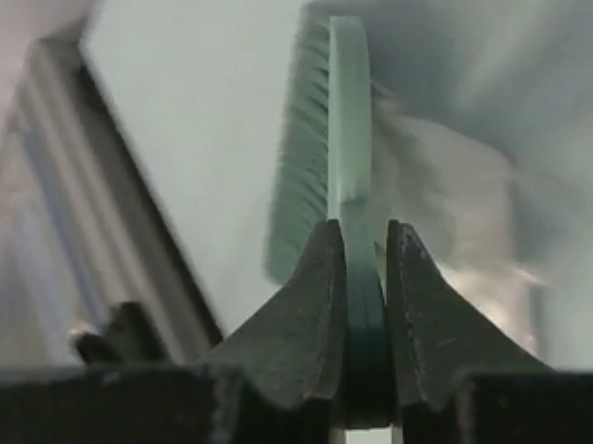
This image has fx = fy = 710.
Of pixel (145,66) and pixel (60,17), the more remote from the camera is pixel (60,17).
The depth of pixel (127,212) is 41.6 centimetres.
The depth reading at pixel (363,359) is 10.0 centimetres.
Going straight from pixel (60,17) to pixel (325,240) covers 43.1 centimetres.
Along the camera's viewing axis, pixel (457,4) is 22.6 centimetres out.
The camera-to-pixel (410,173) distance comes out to 23.4 centimetres.
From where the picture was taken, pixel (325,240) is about 13.1 centimetres away.
